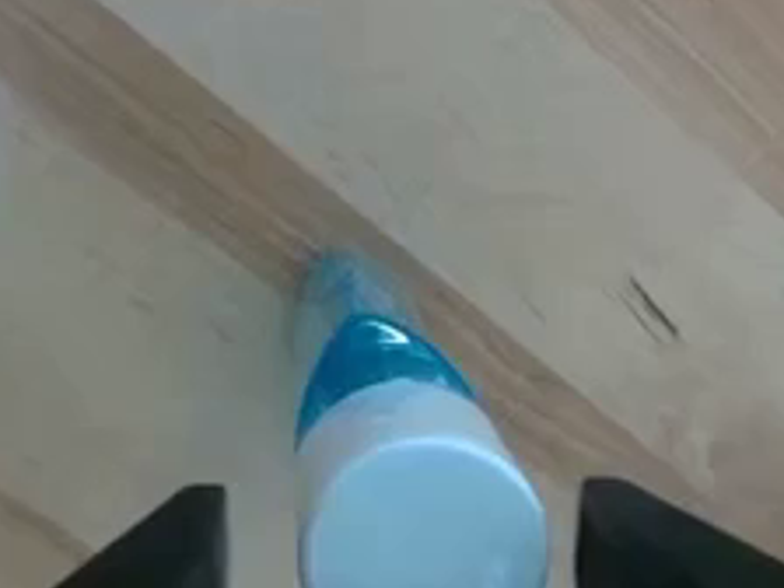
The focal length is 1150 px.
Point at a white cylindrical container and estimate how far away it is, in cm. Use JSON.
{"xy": [418, 502], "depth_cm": 9.7}
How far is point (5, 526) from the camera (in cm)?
18.9
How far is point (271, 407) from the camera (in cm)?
18.8
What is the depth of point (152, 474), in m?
0.19
